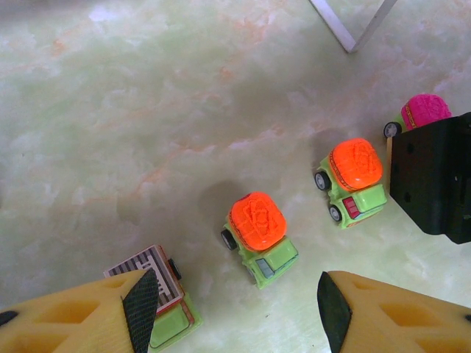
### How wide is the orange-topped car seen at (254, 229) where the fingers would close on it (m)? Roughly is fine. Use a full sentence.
Edge to edge, the orange-topped car seen at (254, 229) spans 0.05 meters.

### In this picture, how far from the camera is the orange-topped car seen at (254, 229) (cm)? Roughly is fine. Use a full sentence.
Along the camera's viewing axis, the orange-topped car seen at (254, 229) is 15 centimeters out.

